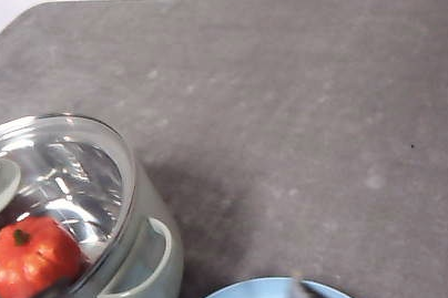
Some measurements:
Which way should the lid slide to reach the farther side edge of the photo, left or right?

Right.

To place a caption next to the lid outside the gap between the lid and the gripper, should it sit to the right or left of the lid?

Left.

